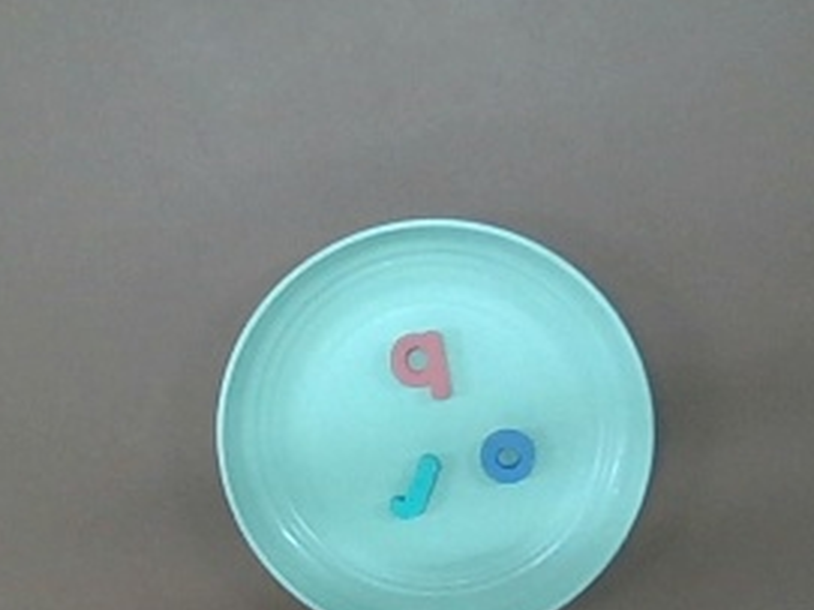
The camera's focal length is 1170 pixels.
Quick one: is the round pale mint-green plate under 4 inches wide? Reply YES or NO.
NO
